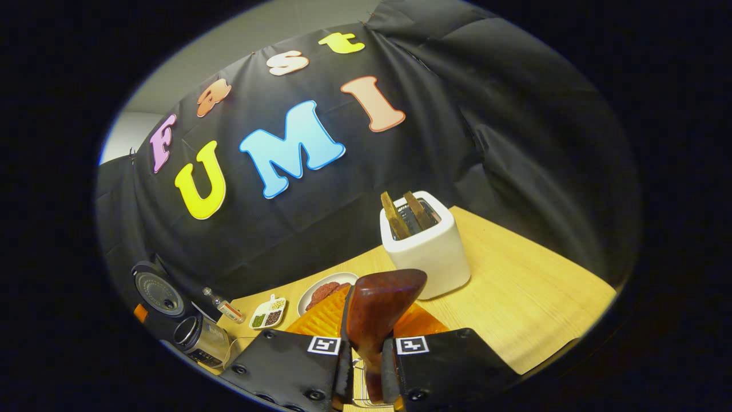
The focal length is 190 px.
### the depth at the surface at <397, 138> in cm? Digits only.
66.3

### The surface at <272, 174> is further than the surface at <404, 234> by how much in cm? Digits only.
33.2

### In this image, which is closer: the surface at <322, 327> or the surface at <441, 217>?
surface at <322, 327>

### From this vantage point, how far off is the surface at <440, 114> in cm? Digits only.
60.3

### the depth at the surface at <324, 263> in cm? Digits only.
68.7

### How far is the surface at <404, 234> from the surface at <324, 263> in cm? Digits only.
51.9

